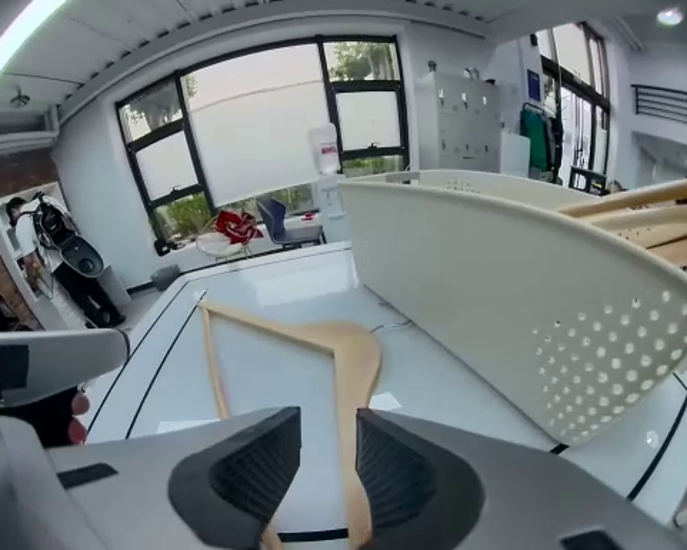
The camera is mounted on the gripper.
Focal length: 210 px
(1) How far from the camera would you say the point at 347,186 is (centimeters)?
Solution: 24.2 centimeters.
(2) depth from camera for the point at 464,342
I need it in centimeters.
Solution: 16.2 centimeters.
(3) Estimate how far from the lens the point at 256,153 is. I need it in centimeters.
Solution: 240.0 centimeters.
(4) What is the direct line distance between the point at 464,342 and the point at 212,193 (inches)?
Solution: 123.4 inches.
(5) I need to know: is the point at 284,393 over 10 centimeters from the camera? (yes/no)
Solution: Yes.
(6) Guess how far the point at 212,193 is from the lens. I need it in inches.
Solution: 97.4 inches.
